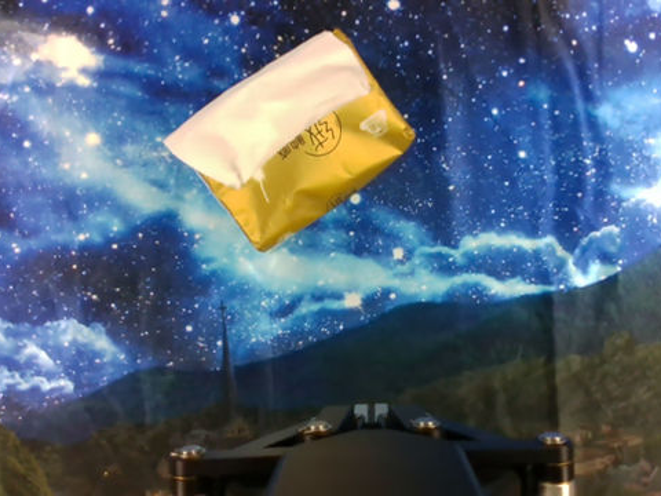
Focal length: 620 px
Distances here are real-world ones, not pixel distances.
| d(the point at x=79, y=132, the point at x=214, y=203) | 10.6 centimetres |
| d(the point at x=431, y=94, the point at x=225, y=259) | 19.6 centimetres |
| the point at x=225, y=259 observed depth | 46.2 centimetres |
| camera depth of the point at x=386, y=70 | 46.3 centimetres |
